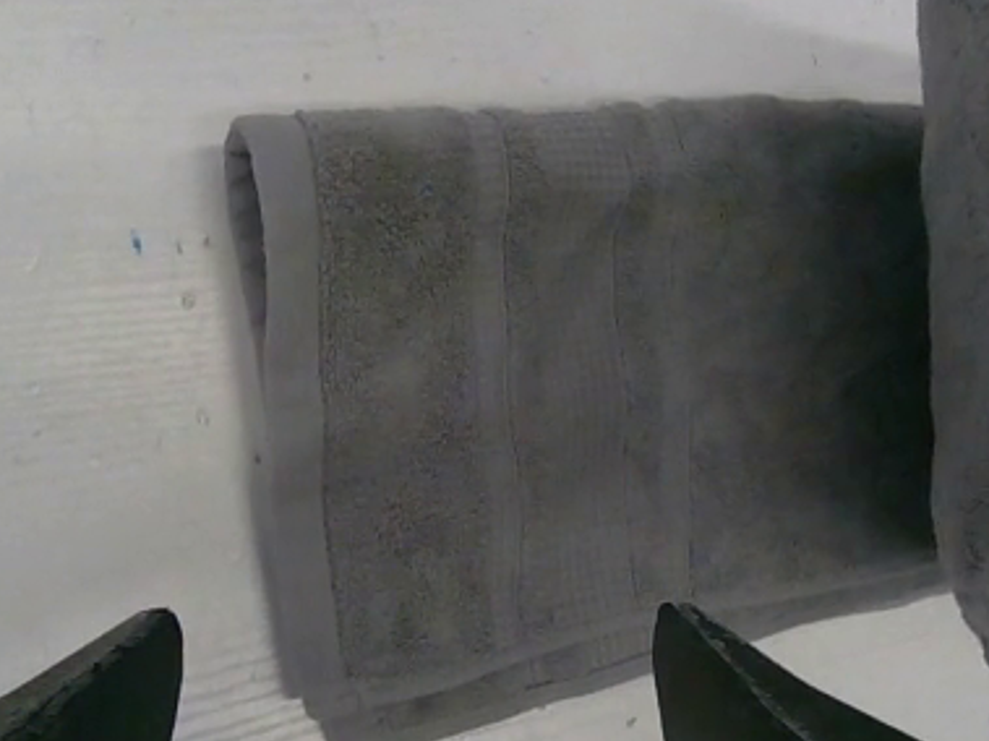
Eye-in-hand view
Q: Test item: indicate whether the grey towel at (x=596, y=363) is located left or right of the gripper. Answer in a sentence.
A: It's right for the grey towel at (x=596, y=363).
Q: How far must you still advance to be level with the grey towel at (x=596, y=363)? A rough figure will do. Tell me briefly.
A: 6 in forward.
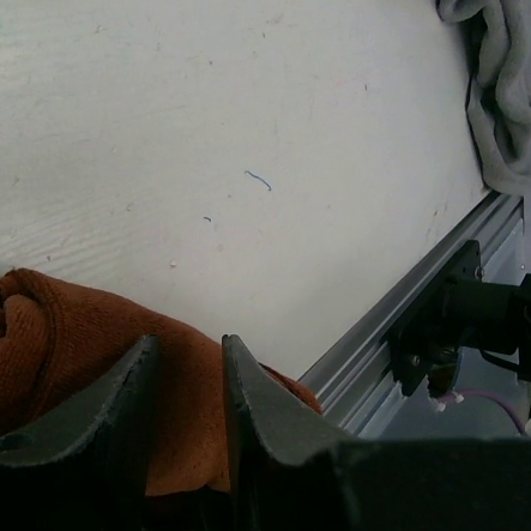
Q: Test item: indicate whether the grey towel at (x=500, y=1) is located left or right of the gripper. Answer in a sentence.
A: It's right for the grey towel.
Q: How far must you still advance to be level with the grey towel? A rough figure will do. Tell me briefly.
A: 14 in forward.
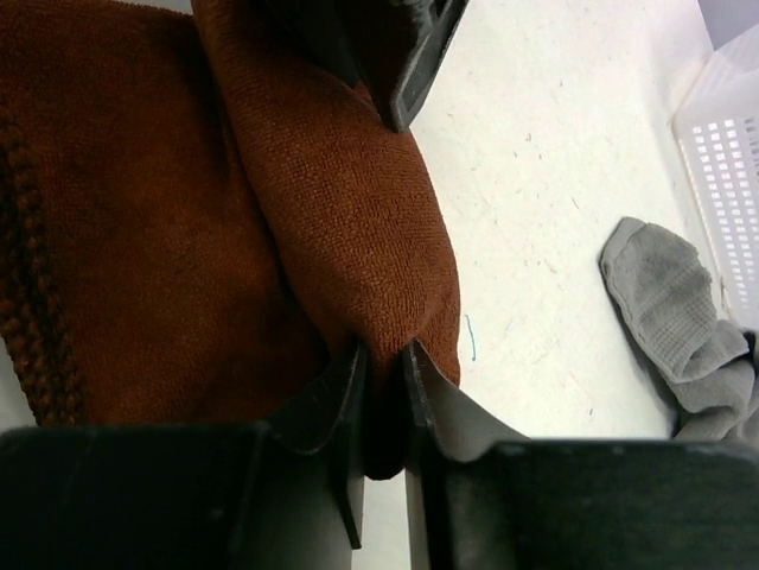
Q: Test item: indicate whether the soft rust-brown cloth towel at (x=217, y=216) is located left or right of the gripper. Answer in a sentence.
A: It's left for the soft rust-brown cloth towel at (x=217, y=216).
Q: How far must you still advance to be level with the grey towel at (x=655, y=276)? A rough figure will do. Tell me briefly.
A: 6 in forward.
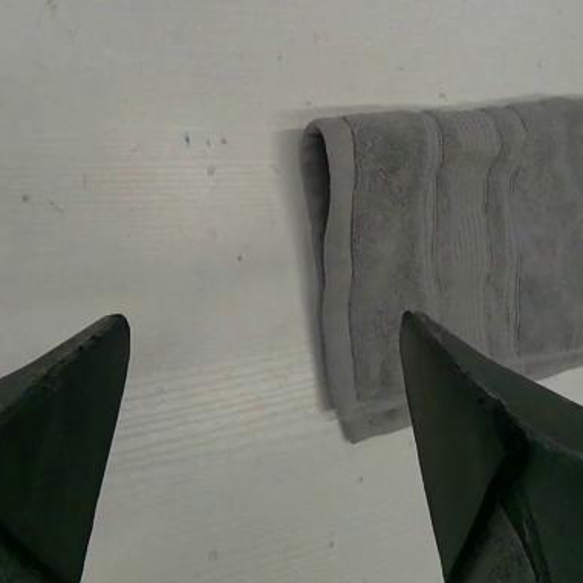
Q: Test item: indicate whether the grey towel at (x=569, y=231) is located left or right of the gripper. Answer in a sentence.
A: It's right for the grey towel.
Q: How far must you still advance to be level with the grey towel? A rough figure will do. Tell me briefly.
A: 7 in forward.
